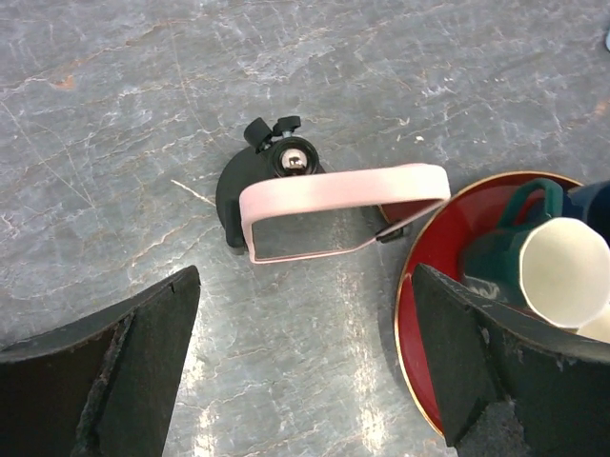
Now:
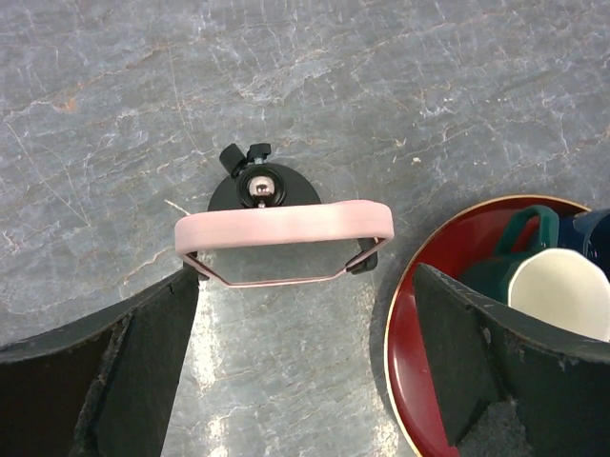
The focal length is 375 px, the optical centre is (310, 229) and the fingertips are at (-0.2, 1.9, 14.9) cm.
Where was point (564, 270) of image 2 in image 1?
[569, 239]
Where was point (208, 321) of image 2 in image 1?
[219, 301]
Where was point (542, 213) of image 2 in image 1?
[546, 185]
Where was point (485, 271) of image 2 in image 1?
[490, 244]
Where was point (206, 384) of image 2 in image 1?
[219, 363]
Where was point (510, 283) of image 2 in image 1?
[520, 252]
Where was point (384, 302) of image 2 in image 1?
[392, 277]
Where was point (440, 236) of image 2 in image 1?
[445, 213]
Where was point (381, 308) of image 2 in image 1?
[389, 284]
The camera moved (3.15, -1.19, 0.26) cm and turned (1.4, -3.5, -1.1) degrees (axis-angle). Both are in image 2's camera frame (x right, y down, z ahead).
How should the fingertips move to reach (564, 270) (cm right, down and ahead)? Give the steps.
Same point in image 1: (569, 239)
Lens distortion: small
Corrected for the turn = (569, 239) rotated by (-1.4, 3.5, 1.1) degrees = (604, 254)
Shift in x = 604 - 564 = 40 px
Pixels from centre = 604 - 310 = 294 px
Depth = (focal length × move right - pixels from centre × move ahead) / shift = (375 × 3.15 - 294 × 0.26) / 40 = (1181.25 - 76.44) / 40 = 1104.81 / 40 = 27.6 cm
Right of the camera ≈ 19.0 cm
Down from the camera ≈ 3.1 cm
Offset = (right, down, depth) - fingertips = (19.0, 3.1, 27.6) - (-0.2, 1.9, 14.9) = (19.2, 1.2, 12.7) cm
Between the fingers? no
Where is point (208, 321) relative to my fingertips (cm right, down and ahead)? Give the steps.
Same point in image 1: (219, 301)
Lens distortion: small
Corrected for the turn = (219, 301) rotated by (-1.4, 3.5, 1.1) degrees = (241, 308)
Shift in x = 241 - 208 = 33 px
Pixels from centre = 241 - 310 = -69 px
Depth = (focal length × move right - pixels from centre × move ahead) / shift = (375 × 3.15 - (-69) × 0.26) / 33 = (1181.25 - (-17.94)) / 33 = 1199.19 / 33 = 36.3 cm
Right of the camera = (x - centre x) × depth / focal length = (208 - 310) × 36.3 / 375 = -9.9 cm
Down from the camera = (y - centre y) × depth / focal length = (321 - 229) × 36.3 / 375 = 8.9 cm
Offset = (right, down, depth) - fingertips = (-9.9, 8.9, 36.3) - (-0.2, 1.9, 14.9) = (-9.7, 7.0, 21.4) cm
Between the fingers? no
